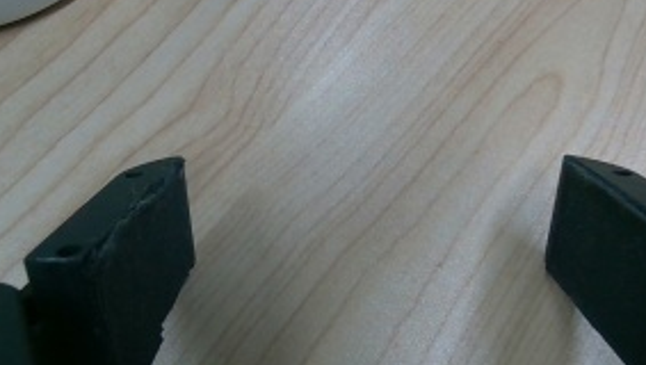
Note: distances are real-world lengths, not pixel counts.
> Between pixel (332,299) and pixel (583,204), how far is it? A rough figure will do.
Just about 50 mm.
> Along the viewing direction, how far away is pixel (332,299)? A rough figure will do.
About 99 mm.
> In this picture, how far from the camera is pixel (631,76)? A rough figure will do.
124 mm.
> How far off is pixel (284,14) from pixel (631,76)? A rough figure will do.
I'd say 91 mm.
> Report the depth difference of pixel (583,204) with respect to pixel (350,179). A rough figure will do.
Estimated -28 mm.
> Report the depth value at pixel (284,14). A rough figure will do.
It's 133 mm away.
